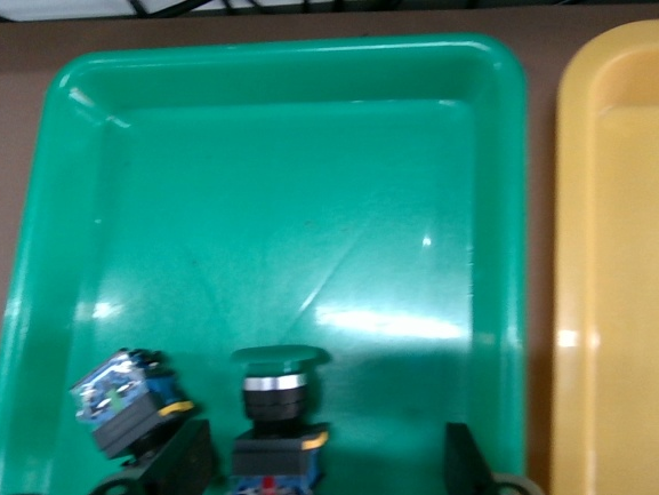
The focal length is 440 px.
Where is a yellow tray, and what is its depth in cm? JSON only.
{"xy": [655, 287], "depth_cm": 19.9}
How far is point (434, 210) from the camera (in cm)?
22.1
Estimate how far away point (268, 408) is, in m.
0.189
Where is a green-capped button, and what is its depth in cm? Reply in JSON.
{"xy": [279, 441], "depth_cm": 18.5}
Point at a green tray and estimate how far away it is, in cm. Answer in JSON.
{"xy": [290, 172], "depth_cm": 23.5}
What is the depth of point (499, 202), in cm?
19.8
